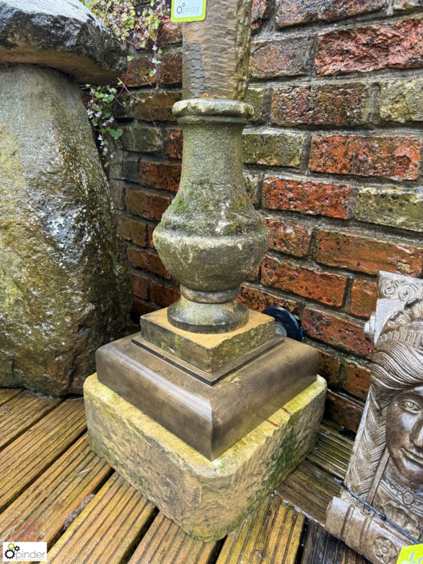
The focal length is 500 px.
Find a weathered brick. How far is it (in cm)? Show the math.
Position in the image: (320, 105)
Opposite edges: (272, 106), (369, 104)
Span in the image = sqrt((369 - 272)^2 + (106 - 104)^2) = 97 px
Real span ≈ 20.8 cm
Distance = focal length * real span / span in the image = 500 * 20.8 / 97 = 107.2 cm
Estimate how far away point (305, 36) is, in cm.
107.9
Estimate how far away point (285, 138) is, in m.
1.15
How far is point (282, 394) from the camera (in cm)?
101.5
